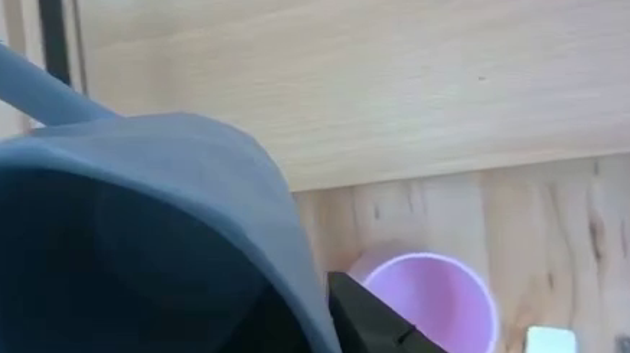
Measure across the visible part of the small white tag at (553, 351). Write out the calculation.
Physical size ≈ 3.8 cm
Opposite edges: (526, 350), (576, 352)
Apparent size = sqrt((576 - 526)^2 + (352 - 350)^2) = 50 px
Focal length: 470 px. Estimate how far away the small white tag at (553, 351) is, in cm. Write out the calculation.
Depth = focal length * physical size / apparent size = 470 * 3.8 / 50 = 35.7 cm
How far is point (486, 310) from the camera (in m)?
0.280
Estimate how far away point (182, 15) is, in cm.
22.8
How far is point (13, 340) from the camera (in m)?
0.110
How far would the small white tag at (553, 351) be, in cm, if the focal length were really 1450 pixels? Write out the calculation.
Depth = focal length * physical size / apparent size = 1450 * 3.8 / 50 = 110.2 cm
